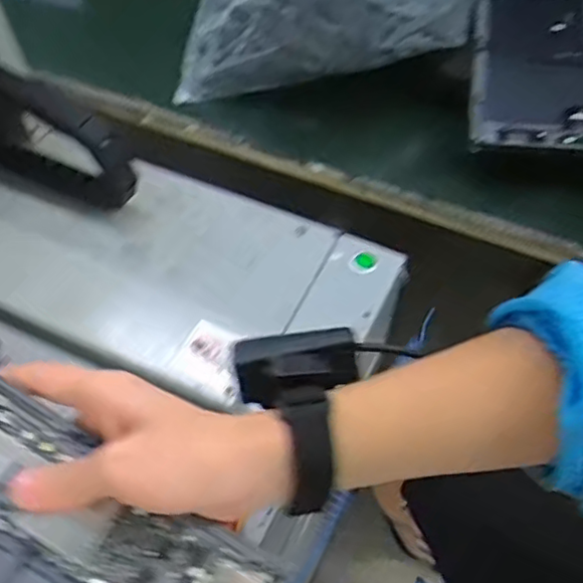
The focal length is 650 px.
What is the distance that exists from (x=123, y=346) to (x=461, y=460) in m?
0.308

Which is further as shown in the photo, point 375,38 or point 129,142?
point 129,142

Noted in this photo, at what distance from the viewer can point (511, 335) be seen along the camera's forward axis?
0.345 m

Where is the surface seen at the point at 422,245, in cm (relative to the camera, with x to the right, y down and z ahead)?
(12.4, -4.3, 62.2)

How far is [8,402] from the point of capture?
32.1 cm

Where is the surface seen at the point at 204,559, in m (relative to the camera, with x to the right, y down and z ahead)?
(-0.044, 0.135, 0.320)

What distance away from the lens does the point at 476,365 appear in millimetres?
322

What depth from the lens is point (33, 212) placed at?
641 mm

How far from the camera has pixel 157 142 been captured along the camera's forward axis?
0.670 m

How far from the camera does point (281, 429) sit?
31.1cm

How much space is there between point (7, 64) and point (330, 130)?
31.2 centimetres

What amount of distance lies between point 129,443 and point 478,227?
15.84 inches

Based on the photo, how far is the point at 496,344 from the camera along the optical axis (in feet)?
1.103

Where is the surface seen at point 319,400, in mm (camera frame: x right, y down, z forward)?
(14, 54, 320)

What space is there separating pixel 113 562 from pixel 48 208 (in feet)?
1.421

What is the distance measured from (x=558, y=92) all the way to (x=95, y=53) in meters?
0.500

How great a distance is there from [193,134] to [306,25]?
0.151 metres

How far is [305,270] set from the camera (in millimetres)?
606

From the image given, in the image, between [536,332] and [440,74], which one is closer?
[536,332]

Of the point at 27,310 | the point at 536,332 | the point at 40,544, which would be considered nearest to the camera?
the point at 40,544

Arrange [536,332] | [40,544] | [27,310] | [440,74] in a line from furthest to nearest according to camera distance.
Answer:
[440,74], [27,310], [536,332], [40,544]

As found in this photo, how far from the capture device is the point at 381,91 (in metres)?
0.611

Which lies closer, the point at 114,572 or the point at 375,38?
the point at 114,572
